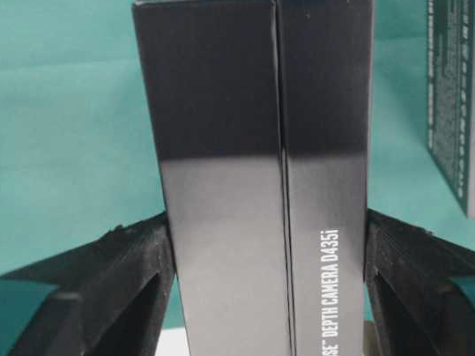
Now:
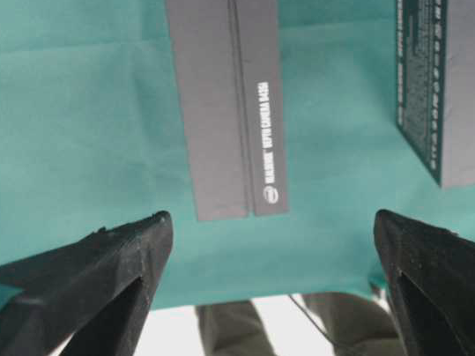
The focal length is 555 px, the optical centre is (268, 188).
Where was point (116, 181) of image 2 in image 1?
[138, 196]
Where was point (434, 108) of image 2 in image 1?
[462, 133]
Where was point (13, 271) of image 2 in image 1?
on the gripper
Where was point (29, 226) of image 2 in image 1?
[52, 236]
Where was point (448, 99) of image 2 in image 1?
out of view
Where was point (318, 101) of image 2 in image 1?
hidden
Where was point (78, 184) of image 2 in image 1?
[100, 197]
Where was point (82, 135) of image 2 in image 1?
[104, 149]
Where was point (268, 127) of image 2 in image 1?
hidden
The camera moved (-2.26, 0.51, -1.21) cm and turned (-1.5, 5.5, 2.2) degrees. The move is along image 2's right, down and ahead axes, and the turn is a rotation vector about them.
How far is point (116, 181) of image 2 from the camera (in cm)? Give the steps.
In image 1: (138, 196)
Lens distortion: small
With the camera's turn undone = (138, 196) rotated by (1.5, -5.5, -2.2) degrees = (80, 188)
Disparity in x = 80 - 116 = -36 px
Pixels from centre = 80 - 268 = -188 px
Depth = (focal length * move right - pixels from centre * move ahead) / disparity = (555 * (-2.26) - (-188) * (-1.21)) / (-36) = (-1254.3 - 227.48) / (-36) = -1481.78 / (-36) = 41.2 cm
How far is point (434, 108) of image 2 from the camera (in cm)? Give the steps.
In image 1: (462, 133)
Lens distortion: small
With the camera's turn undone = (462, 133) rotated by (1.5, -5.5, -2.2) degrees = (402, 114)
Disparity in x = 402 - 434 = -32 px
Pixels from centre = 402 - 268 = 134 px
Depth = (focal length * move right - pixels from centre * move ahead) / disparity = (555 * (-2.26) - 134 * (-1.21)) / (-32) = (-1254.3 - (-162.14)) / (-32) = -1092.16 / (-32) = 34.1 cm
